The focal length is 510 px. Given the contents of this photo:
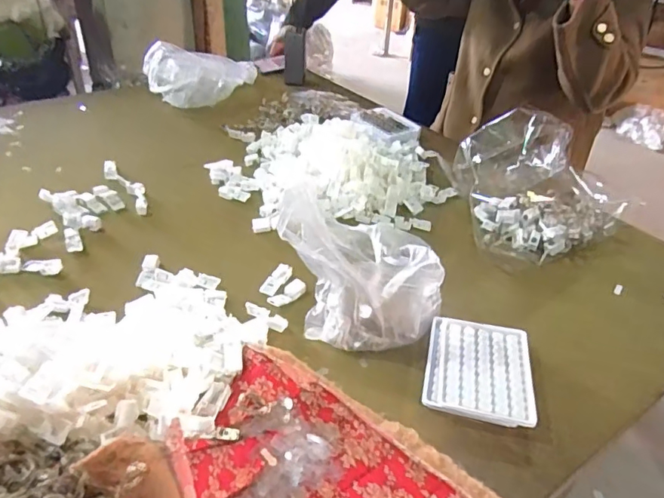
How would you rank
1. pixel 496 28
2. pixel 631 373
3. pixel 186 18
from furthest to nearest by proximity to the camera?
pixel 186 18 → pixel 496 28 → pixel 631 373

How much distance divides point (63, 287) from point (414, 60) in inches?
52.60

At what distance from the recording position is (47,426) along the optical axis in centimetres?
42.8

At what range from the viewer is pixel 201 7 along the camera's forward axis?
259.4 cm

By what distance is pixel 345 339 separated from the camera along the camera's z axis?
22.59 inches

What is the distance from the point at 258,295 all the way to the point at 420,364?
215 millimetres

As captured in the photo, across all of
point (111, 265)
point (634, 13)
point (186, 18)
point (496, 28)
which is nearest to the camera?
point (111, 265)

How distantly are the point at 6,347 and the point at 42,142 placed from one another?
60.7cm

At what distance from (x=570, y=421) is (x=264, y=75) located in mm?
1142

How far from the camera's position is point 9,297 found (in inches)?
24.39

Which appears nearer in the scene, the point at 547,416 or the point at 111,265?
the point at 547,416

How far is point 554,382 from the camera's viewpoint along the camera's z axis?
553 mm

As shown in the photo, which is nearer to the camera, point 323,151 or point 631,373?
point 631,373

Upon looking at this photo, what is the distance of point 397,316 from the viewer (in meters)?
0.55

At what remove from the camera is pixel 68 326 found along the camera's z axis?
52.2 centimetres

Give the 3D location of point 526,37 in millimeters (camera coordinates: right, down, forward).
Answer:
(410, -447, 1084)

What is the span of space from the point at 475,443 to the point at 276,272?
1.060ft

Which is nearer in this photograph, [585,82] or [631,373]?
[631,373]

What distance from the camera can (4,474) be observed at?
0.40m

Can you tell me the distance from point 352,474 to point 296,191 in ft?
0.88

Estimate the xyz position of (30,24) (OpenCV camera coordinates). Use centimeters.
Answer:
(-110.9, -82.5, 186.3)

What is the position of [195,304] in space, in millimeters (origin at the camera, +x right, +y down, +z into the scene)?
(-162, 66, 603)

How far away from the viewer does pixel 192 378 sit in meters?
0.49
